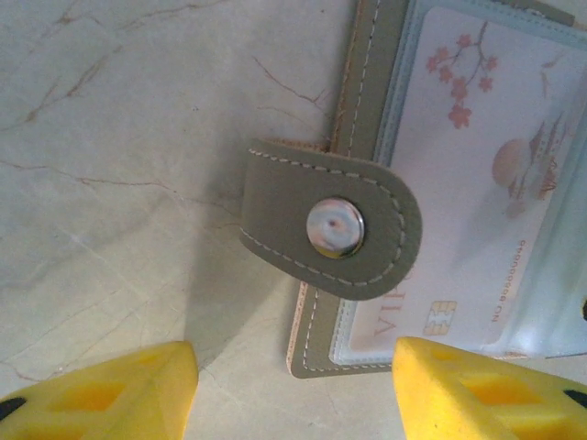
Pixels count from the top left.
[request] distance the point at 281,288 and the card holder located at 367,137
A. 43 mm
B. 92 mm
C. 134 mm
D. 63 mm
[reply] A. 43 mm
[request] Determine the distance from the point at 403,356 to the point at 393,149.
A. 48 mm
B. 77 mm
[reply] A. 48 mm
[request] the camera and the card holder located at 367,137 more than 50 mm apart?
A. No
B. Yes
[reply] B. Yes
[request] How far away does the point at 185,259 sit from the point where this was shot?
A. 136 mm
B. 83 mm
C. 363 mm
D. 222 mm
[reply] B. 83 mm
[request] How far away does the point at 393,149 sit from the point where this was shot?
A. 83 mm
B. 134 mm
[reply] A. 83 mm
[request] is the point at 146,390 nearer to camera compared to the point at 281,288
A. Yes
B. No
[reply] A. Yes
[request] Using depth, how far is the point at 352,394 from the point at 537,126?
A. 178 mm
B. 93 mm
[reply] B. 93 mm
